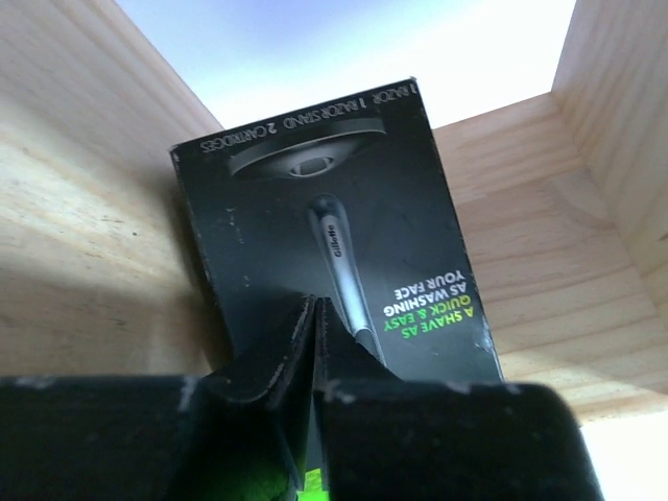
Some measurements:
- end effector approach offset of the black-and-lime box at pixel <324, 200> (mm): 33
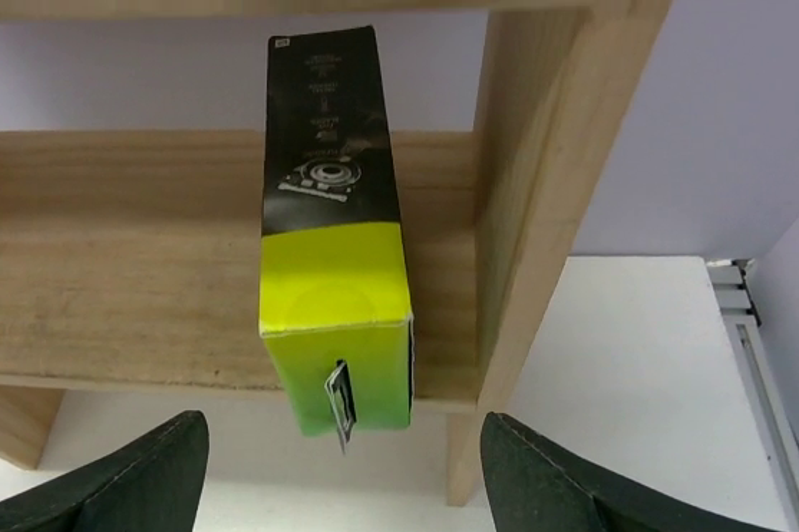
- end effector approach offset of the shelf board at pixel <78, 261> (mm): 182
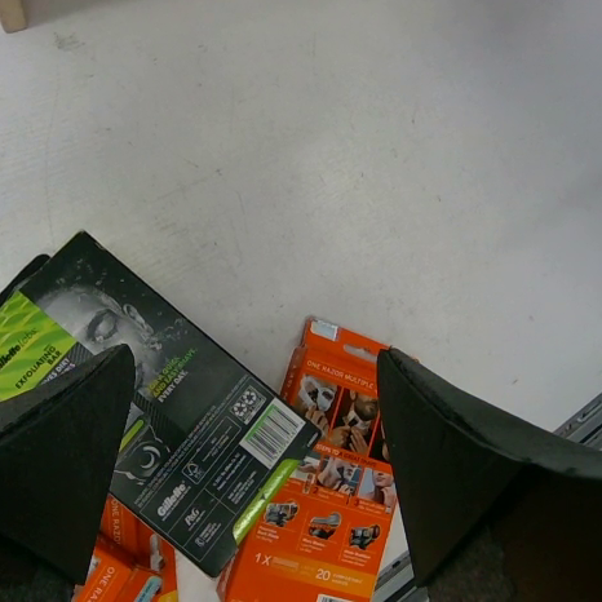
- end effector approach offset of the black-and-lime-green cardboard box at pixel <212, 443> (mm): 31
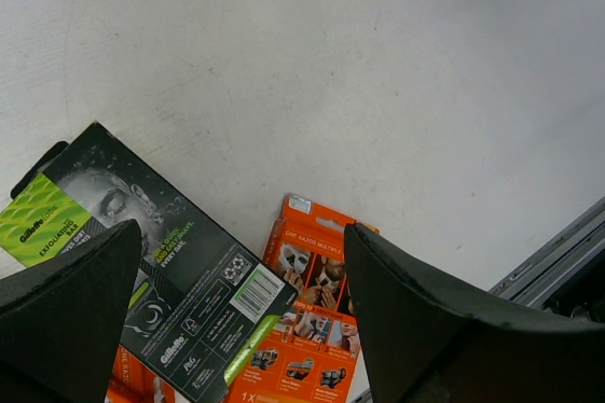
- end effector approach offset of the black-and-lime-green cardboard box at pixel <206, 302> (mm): 30
